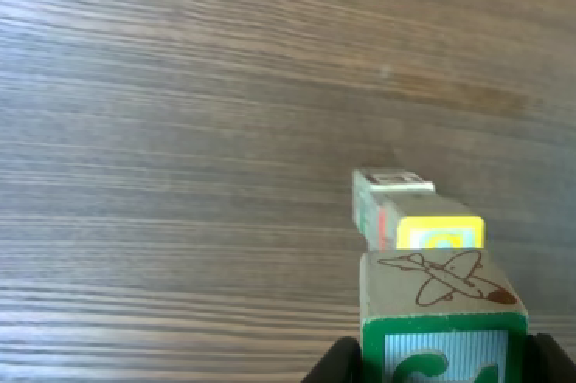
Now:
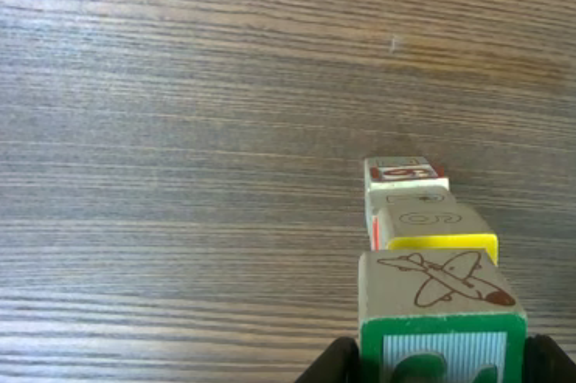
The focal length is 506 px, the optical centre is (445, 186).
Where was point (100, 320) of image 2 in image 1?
[104, 311]
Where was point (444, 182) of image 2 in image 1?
[430, 186]
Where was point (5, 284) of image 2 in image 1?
[16, 275]
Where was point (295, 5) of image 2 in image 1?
[302, 36]
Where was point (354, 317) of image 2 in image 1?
[343, 311]
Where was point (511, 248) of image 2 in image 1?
hidden
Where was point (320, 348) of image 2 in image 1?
[309, 340]
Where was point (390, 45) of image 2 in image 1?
[380, 73]
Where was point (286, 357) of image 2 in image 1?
[275, 347]
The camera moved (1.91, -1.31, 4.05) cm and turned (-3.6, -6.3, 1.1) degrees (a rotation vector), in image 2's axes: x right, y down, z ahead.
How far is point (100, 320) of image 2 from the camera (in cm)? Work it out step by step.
Same point in image 1: (104, 311)
Lens distortion: small
Without the rotation = (104, 311) rotated by (3.6, 6.3, -1.1) degrees = (185, 276)
Shift in x = 185 - 100 = 85 px
Pixels from centre = 185 - 445 = -260 px
Depth = (focal length * move right - pixels from centre * move ahead) / shift = (506 * 1.91 - (-260) * 4.05) / 85 = (966.46 - (-1053)) / 85 = 2019.46 / 85 = 23.8 cm
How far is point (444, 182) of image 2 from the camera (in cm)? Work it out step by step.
Same point in image 1: (430, 186)
Lens distortion: small
Without the rotation = (430, 186) rotated by (3.6, 6.3, -1.1) degrees = (485, 154)
Shift in x = 485 - 444 = 41 px
Pixels from centre = 485 - 445 = 40 px
Depth = (focal length * move right - pixels from centre * move ahead) / shift = (506 * 1.91 - 40 * 4.05) / 41 = (966.46 - 162) / 41 = 804.46 / 41 = 19.6 cm
